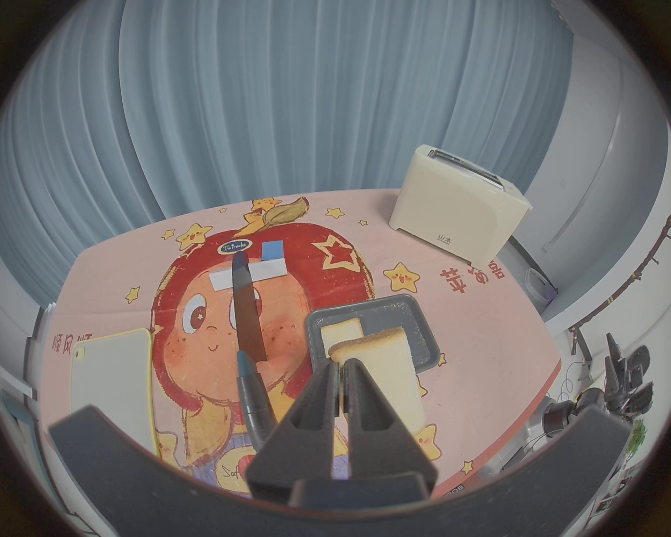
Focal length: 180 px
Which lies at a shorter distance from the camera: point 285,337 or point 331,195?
Point 285,337 is closer.
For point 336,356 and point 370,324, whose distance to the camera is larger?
Point 370,324, by depth.
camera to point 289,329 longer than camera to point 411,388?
Yes
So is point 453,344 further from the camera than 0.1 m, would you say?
Yes
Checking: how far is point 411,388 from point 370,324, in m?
Around 0.144 m, point to point.
